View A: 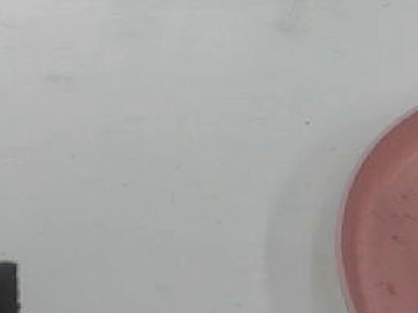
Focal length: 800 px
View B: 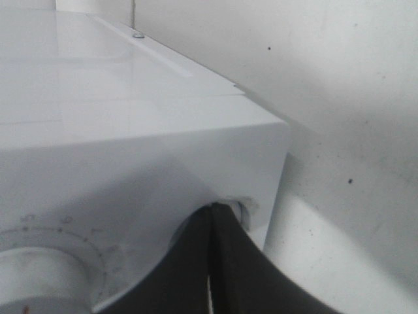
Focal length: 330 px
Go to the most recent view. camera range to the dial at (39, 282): 8 centimeters
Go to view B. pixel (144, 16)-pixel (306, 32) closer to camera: pixel (306, 32)
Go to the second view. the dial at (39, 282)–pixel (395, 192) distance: 10 centimeters
